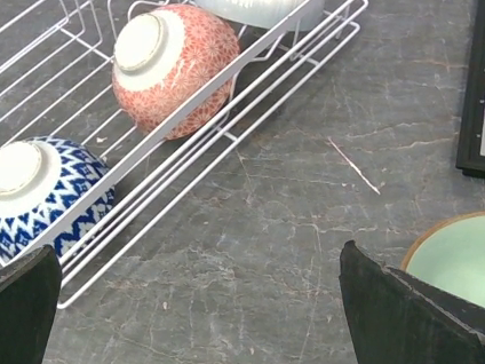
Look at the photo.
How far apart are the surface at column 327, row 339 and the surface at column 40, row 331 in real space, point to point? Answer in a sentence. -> The vector from the surface at column 327, row 339 to the surface at column 40, row 331 has a length of 24.7 cm.
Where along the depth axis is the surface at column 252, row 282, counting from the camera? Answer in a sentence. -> The distance between the camera and the surface at column 252, row 282 comes out to 36.5 cm.
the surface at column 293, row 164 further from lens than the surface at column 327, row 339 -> yes
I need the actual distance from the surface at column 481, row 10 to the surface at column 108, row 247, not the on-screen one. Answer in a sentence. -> From the surface at column 481, row 10 to the surface at column 108, row 247 it is 39.4 cm.
